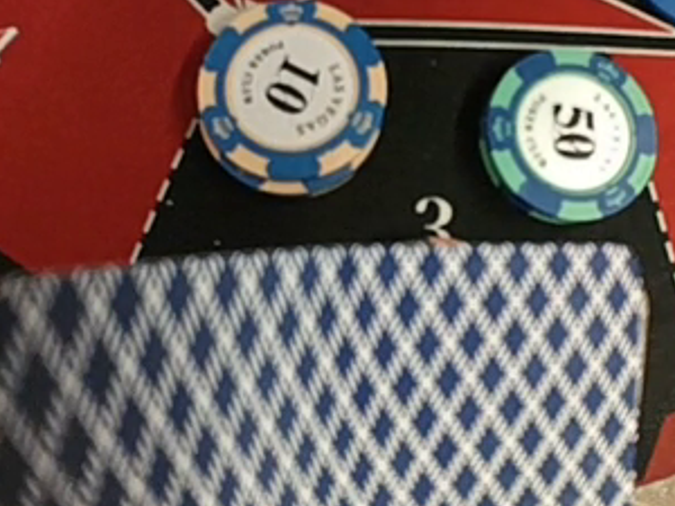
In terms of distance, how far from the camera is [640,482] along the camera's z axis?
0.160m

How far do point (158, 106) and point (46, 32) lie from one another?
3.6 centimetres

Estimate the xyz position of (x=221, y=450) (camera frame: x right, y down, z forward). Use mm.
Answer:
(-8, 13, 49)

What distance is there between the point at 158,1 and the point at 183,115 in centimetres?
3.0

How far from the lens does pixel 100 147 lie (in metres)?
0.167

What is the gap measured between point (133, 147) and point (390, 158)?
58 millimetres

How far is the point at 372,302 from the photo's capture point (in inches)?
2.12

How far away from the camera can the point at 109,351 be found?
45 mm

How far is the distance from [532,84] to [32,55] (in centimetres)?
11.8

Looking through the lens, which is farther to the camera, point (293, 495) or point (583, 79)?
point (583, 79)

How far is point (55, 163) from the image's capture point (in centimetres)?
16.6

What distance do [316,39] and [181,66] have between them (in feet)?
0.113

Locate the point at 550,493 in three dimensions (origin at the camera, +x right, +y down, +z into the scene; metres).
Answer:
(0.018, 0.021, 0.062)

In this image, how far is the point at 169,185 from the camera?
16.6cm

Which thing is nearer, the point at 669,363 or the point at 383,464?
the point at 383,464

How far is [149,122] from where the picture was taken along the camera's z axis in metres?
0.168

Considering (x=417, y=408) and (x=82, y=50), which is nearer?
(x=417, y=408)

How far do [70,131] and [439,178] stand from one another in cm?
8.6

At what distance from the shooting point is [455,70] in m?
0.170

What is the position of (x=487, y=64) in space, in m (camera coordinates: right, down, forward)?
(0.035, -0.044, 0.170)

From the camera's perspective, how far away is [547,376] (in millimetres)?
62
